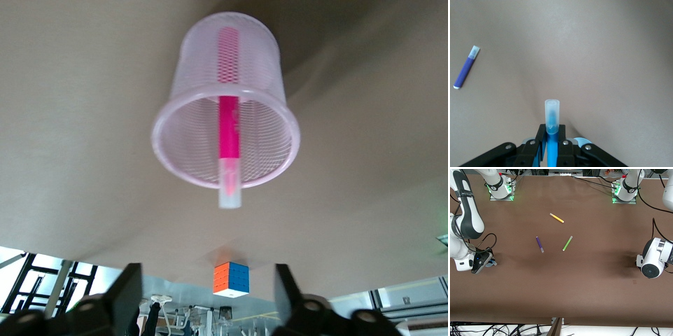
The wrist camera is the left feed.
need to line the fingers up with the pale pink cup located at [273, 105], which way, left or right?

right

